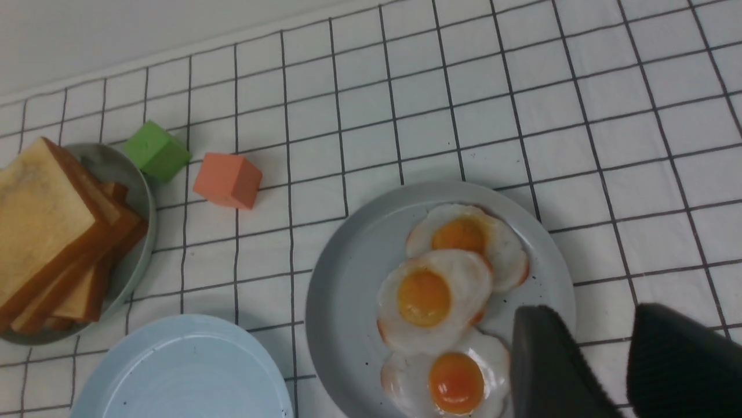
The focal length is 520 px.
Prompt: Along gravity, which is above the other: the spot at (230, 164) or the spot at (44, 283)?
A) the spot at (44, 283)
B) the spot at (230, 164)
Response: A

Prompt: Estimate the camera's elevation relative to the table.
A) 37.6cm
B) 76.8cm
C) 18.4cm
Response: A

